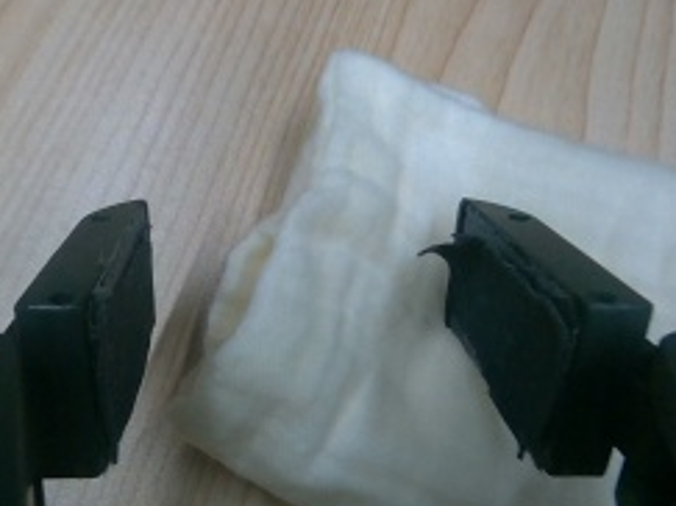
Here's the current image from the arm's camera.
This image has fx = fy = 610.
[INFO] the point at [485, 93] z distance from camera: 13 cm.
[INFO] the point at [454, 315] z distance from camera: 10 cm.
[INFO] the point at [674, 15] z distance from camera: 15 cm.
